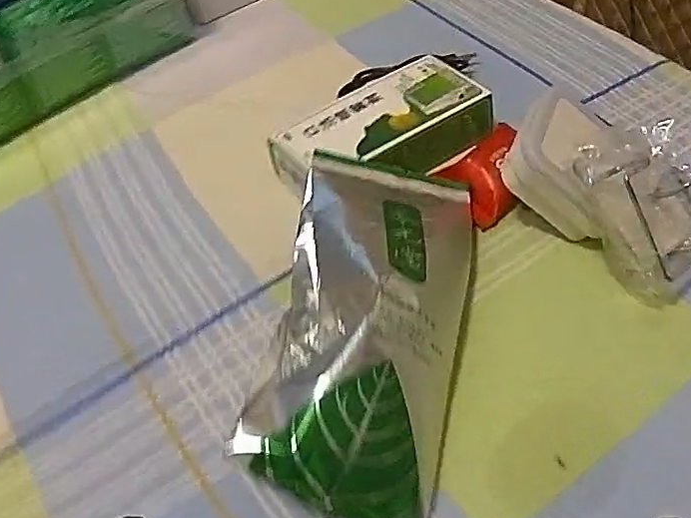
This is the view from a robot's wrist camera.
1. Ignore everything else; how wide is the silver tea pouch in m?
Roughly 0.078 meters
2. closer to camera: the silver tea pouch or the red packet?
The silver tea pouch
